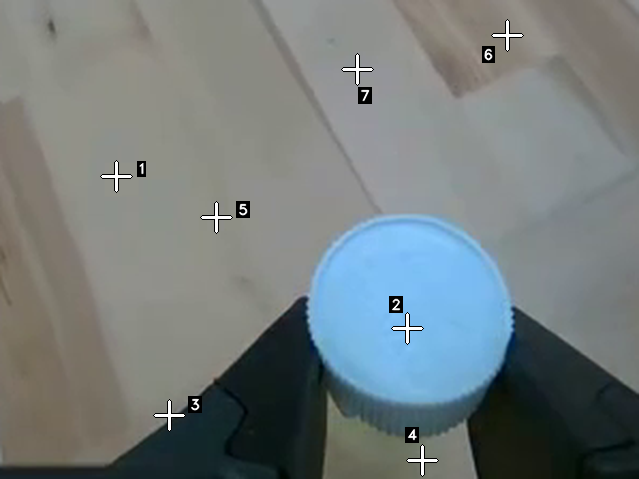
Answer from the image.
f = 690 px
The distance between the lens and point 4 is 192 mm.
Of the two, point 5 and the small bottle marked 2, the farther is point 5.
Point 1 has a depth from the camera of 236 mm.
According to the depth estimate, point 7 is 248 mm from the camera.
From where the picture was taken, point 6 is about 251 mm away.
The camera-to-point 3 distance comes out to 205 mm.
